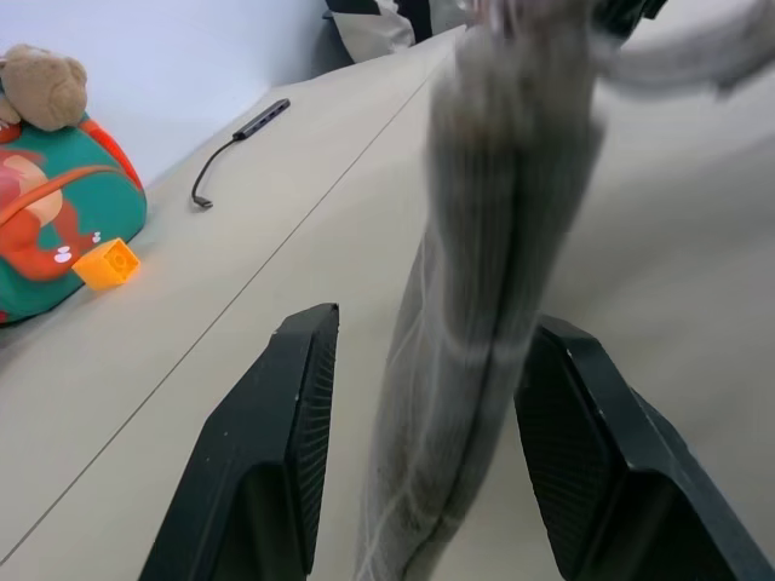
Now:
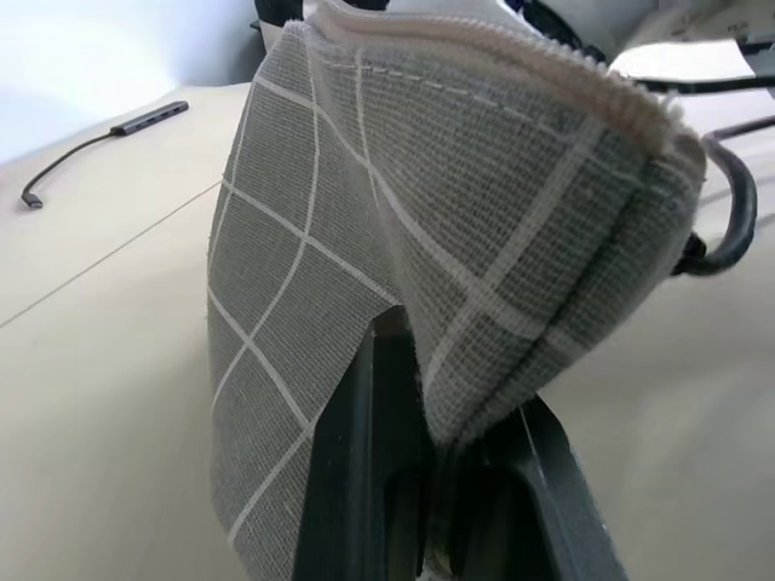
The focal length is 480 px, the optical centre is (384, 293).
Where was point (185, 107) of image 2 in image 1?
[288, 103]
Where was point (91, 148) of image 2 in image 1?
[223, 153]
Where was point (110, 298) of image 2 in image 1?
[316, 258]
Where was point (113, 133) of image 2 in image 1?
[236, 138]
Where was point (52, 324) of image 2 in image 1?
[279, 284]
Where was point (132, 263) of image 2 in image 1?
[318, 230]
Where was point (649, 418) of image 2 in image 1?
out of view
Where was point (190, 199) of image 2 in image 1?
[340, 174]
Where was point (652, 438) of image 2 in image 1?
out of view
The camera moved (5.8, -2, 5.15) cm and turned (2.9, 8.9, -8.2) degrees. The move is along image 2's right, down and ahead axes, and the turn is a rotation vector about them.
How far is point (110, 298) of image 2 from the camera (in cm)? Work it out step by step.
Same point in image 1: (316, 258)
Lens distortion: small
With the camera's turn undone = (316, 258) rotated by (-2.9, -8.9, 8.2) degrees = (242, 266)
Parallax in x = 242 - 110 = 132 px
Pixels from centre = 242 - 384 = -142 px
Depth = (focal length × move right - pixels from centre × move ahead) / parallax = (480 × 5.8 - (-142) × 5.15) / 132 = (2784 - (-731.3)) / 132 = 3515.3 / 132 = 26.6 cm
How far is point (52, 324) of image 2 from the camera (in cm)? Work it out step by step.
Same point in image 1: (279, 284)
Lens distortion: small
With the camera's turn undone = (279, 284) rotated by (-2.9, -8.9, 8.2) degrees = (199, 287)
Parallax in x = 199 - 52 = 147 px
Pixels from centre = 199 - 384 = -185 px
Depth = (focal length × move right - pixels from centre × move ahead) / parallax = (480 × 5.8 - (-185) × 5.15) / 147 = (2784 - (-952.75)) / 147 = 3736.75 / 147 = 25.4 cm
